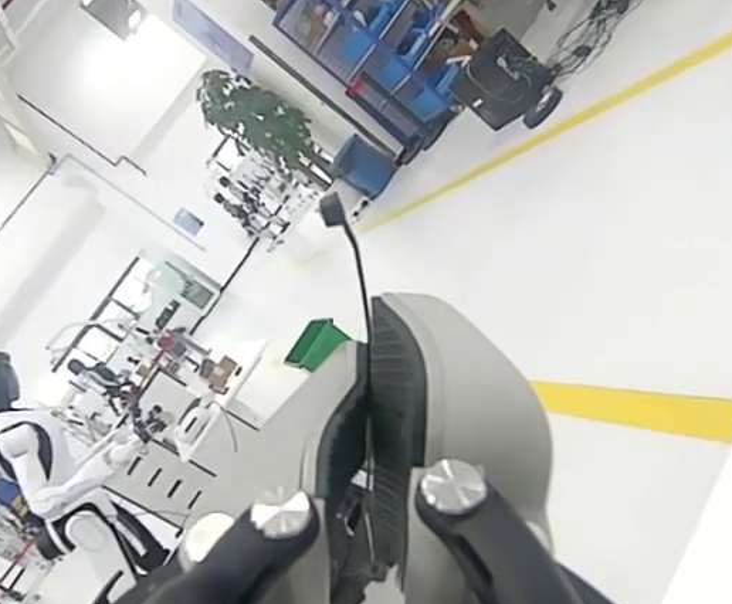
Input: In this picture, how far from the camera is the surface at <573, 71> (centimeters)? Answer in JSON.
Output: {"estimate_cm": 354.4}
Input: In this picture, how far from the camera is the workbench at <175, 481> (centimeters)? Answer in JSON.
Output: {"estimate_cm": 324.6}
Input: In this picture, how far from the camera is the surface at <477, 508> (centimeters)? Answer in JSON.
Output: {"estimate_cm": 8.0}
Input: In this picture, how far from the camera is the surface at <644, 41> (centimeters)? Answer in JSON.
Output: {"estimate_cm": 295.3}
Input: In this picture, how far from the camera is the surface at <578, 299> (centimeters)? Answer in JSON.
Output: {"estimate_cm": 207.2}
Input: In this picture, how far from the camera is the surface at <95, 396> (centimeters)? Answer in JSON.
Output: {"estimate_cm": 603.7}
